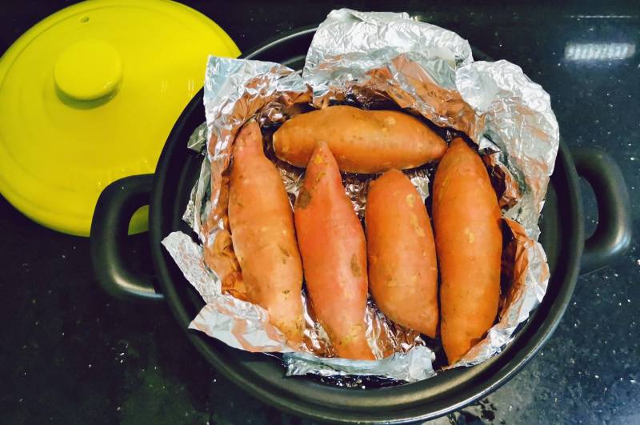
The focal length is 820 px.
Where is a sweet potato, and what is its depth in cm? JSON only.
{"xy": [466, 249], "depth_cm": 53.0}
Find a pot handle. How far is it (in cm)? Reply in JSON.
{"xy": [608, 208], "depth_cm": 51.5}
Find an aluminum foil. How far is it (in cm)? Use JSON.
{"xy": [371, 82], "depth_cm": 56.4}
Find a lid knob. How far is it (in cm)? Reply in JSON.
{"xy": [88, 70], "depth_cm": 57.0}
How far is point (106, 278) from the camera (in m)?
0.51
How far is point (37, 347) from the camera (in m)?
0.60
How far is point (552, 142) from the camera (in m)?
0.52
